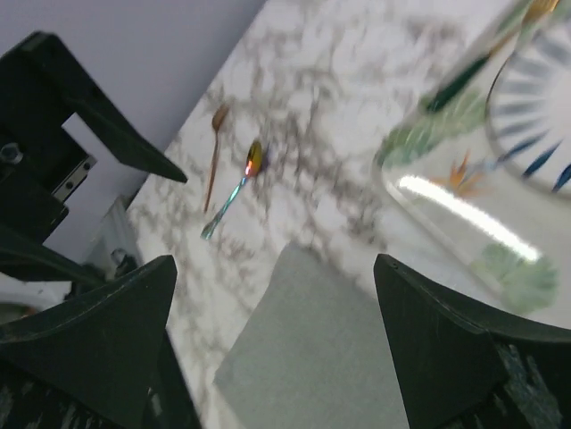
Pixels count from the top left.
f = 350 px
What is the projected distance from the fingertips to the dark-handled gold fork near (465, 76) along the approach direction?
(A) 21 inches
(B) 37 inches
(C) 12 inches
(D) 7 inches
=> C
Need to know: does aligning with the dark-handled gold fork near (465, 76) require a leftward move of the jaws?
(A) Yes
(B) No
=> B
